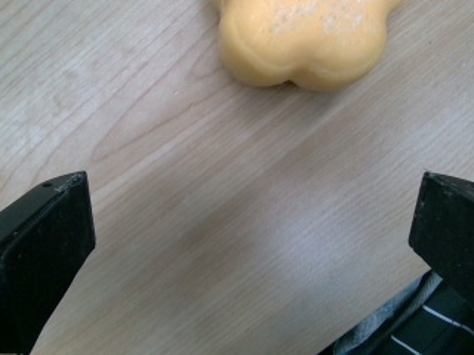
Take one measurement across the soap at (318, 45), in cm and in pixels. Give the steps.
Actual size ~ 4.9 cm
Opposite edges: (219, 45), (384, 45)
Size in the image = 384 - 219 = 165 px
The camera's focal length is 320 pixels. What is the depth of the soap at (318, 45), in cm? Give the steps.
Depth = focal length * actual size / size in the image = 320 * 4.9 / 165 = 9.5 cm
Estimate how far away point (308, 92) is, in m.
0.127
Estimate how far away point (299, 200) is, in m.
0.133
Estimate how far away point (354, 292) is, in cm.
14.0
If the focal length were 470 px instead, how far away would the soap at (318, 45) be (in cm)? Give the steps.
Depth = focal length * actual size / size in the image = 470 * 4.9 / 165 = 14.0 cm
